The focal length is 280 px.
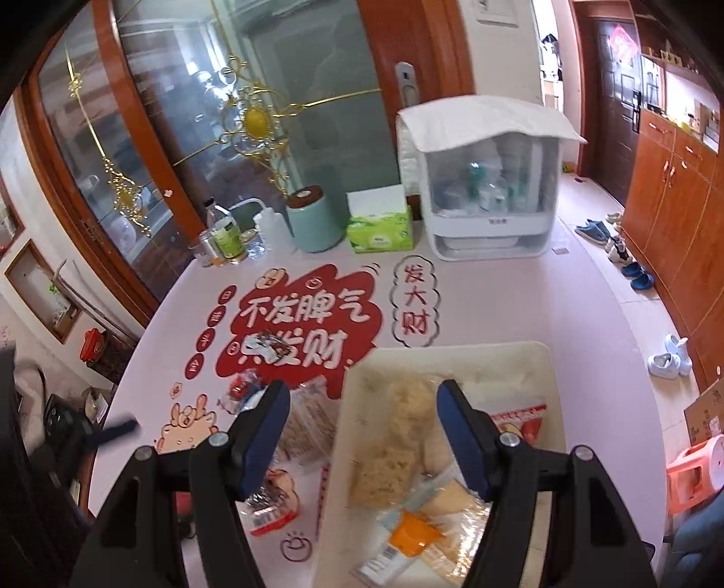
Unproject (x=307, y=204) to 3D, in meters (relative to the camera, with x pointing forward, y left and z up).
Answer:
(0.552, 0.117, 0.229)

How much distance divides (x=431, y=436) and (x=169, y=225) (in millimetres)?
1854

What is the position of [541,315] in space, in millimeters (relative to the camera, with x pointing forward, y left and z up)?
(392, -297, -6)

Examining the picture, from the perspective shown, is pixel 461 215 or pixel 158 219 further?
pixel 158 219

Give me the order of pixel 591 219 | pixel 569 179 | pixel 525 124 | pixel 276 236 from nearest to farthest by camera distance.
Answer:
pixel 525 124
pixel 276 236
pixel 591 219
pixel 569 179

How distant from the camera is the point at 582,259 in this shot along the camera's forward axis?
1.445 feet

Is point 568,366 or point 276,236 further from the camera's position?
point 276,236

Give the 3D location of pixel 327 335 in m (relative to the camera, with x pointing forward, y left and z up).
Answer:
(0.469, 0.060, -0.041)

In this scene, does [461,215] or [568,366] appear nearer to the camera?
[568,366]

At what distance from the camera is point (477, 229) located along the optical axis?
0.43 meters

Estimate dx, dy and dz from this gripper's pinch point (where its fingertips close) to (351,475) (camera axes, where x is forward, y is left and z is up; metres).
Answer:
(0.149, 0.014, -0.151)

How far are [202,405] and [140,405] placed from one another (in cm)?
22.0

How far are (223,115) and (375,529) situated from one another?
2.744 ft

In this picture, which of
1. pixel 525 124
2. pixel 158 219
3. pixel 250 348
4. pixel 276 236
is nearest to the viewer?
pixel 525 124

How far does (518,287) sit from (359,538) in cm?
46.3

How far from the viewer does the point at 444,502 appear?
232mm

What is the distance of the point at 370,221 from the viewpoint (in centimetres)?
55.1

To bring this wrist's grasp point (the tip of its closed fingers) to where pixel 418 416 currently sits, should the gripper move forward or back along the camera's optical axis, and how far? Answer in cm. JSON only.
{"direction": "forward", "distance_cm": 16.8}

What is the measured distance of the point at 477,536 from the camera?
194mm

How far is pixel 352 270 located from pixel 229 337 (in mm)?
291

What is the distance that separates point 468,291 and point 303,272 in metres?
0.35

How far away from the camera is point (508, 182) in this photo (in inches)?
14.94

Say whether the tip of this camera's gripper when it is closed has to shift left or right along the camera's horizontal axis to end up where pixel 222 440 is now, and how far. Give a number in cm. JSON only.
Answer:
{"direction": "left", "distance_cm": 4.5}

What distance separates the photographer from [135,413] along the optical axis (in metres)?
0.44

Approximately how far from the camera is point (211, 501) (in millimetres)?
49

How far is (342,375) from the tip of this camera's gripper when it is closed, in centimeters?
29.0

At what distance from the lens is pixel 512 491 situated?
0.173 feet
